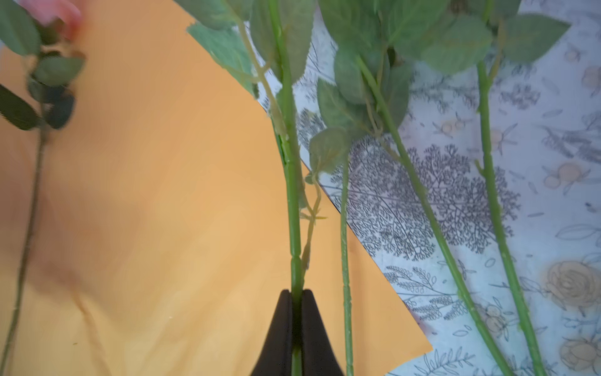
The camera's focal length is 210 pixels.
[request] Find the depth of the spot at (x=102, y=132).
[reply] About 24.9 cm
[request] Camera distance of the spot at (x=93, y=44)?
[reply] About 26.8 cm
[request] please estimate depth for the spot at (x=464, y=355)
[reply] About 14.4 cm
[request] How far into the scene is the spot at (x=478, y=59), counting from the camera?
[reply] About 13.3 cm
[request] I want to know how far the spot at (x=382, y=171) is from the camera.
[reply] About 16.9 cm
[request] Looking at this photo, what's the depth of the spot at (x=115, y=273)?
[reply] About 22.4 cm
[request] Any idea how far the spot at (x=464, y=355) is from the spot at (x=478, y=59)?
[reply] About 18.4 cm
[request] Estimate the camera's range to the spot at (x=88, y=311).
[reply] About 22.8 cm
